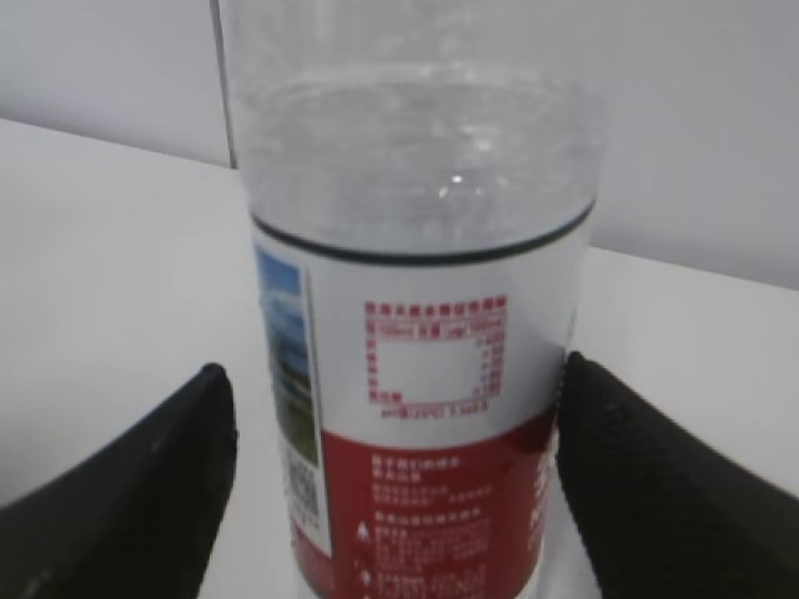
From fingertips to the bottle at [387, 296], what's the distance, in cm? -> It measures 3.3 centimeters.
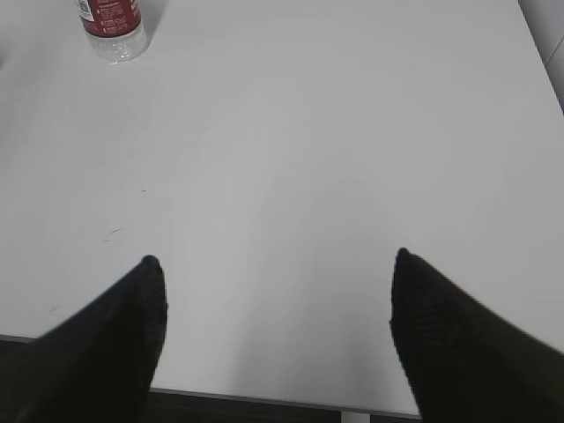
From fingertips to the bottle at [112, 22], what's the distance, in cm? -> It measures 44.6 centimeters.
